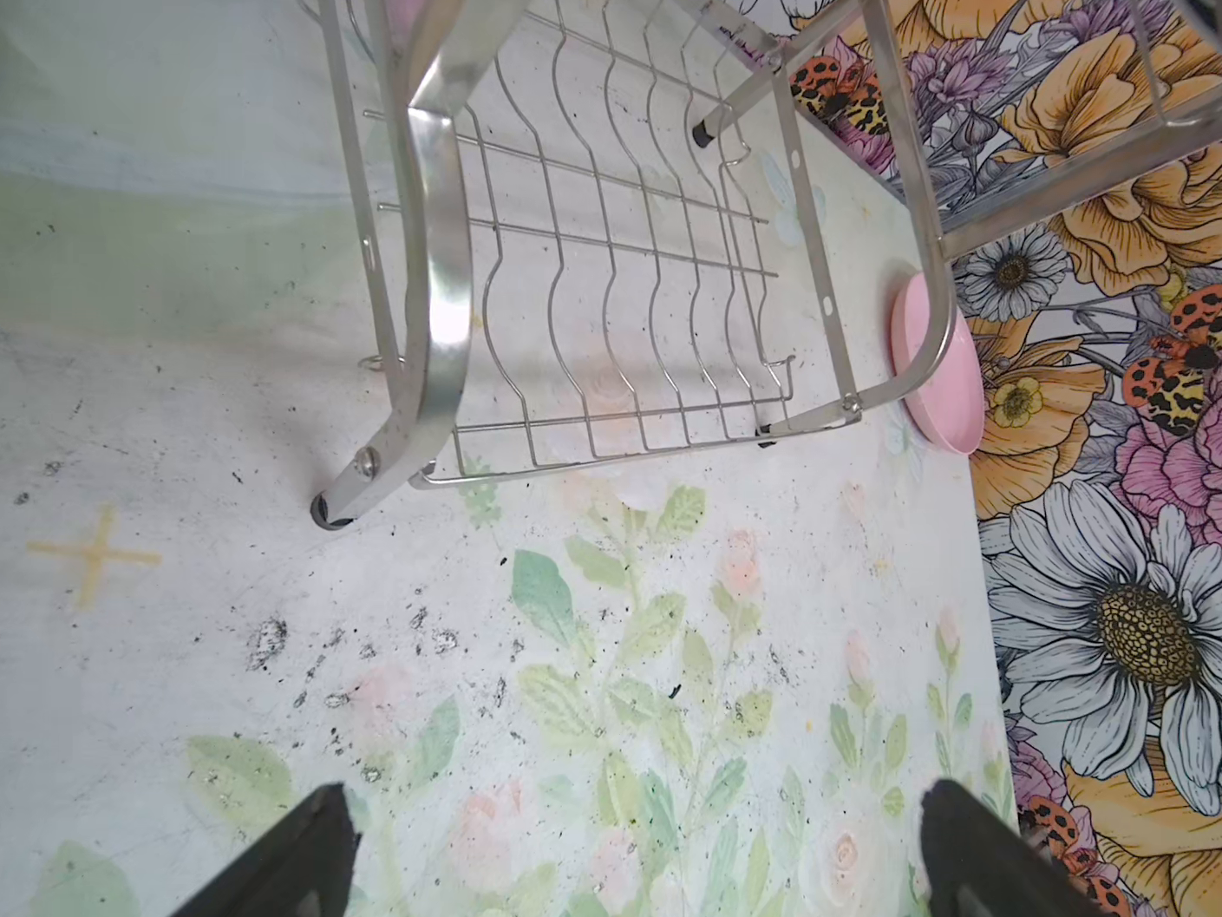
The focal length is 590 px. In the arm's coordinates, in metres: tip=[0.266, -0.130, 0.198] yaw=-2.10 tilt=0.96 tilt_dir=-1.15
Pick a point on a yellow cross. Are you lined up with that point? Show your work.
Yellow cross: pixel (98, 554)
Going straight down, the gripper lands at: (334, 726)
Gap right in the picture ~ -0.079 m
Gap up in the picture ~ 0.057 m
Picture right, in the arm's axes = (cos(yaw), sin(yaw)) = (cos(-2.10), sin(-2.10)) = (-0.505, -0.863)
Picture up, in the arm's axes = (-sin(yaw), cos(yaw)) = (0.863, -0.505)
Move = gap right * picture right + gap up * picture up = -0.079 * (-0.505, -0.863) + 0.057 * (0.863, -0.505) = (0.089, 0.039) m
Goal = tip + move = (0.266, -0.130) + (0.089, 0.039) = (0.355, -0.091) m
Length of the move = sqrt(0.089**2 + 0.039**2) = 0.097 m
Lined up (within 0.02 m)? 0.097 >= 0.02, so no
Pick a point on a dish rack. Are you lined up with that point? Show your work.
Dish rack: pixel (589, 344)
Going straight down, the gripper lands at: (334, 726)
Gap right in the picture ~ 0.116 m
Gap up in the picture ~ 0.193 m
Picture right, in the arm's axes = (cos(yaw), sin(yaw)) = (cos(-2.10), sin(-2.10)) = (-0.505, -0.863)
Picture up, in the arm's axes = (-sin(yaw), cos(yaw)) = (0.863, -0.505)
Move = gap right * picture right + gap up * picture up = 0.116 * (-0.505, -0.863) + 0.193 * (0.863, -0.505) = (0.108, -0.198) m
Goal = tip + move = (0.266, -0.130) + (0.108, -0.198) = (0.374, -0.328) m
Length of the move = sqrt(0.108**2 + (-0.198)**2) = 0.226 m
Lined up (within 0.02 m)? 0.226 >= 0.02, so no
